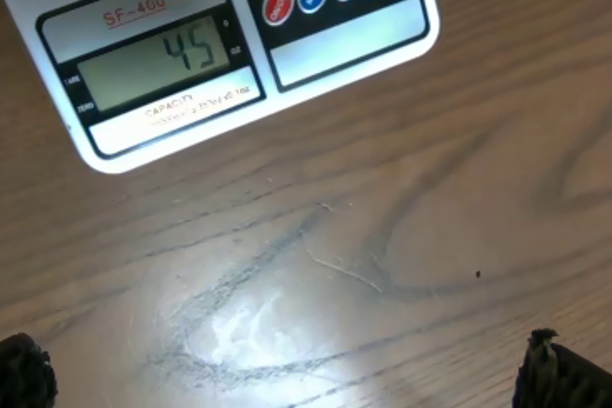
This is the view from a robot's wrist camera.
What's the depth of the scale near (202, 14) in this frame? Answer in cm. 19.6 cm
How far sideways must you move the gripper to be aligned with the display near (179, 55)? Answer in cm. left: 4.0 cm
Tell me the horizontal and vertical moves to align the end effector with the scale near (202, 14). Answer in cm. left: 3.1 cm; up: 4.1 cm
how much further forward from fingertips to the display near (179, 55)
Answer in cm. 12.8 cm
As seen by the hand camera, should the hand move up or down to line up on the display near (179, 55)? up
